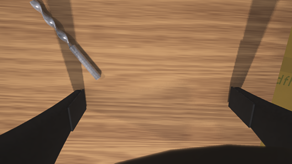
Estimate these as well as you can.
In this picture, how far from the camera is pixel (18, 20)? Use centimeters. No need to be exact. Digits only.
12
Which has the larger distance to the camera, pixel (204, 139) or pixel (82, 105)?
pixel (204, 139)
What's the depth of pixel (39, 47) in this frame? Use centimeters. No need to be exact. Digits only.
12
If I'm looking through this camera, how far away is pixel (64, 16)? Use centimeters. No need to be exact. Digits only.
12
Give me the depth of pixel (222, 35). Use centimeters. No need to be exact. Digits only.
12
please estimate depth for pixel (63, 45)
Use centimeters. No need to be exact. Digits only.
12
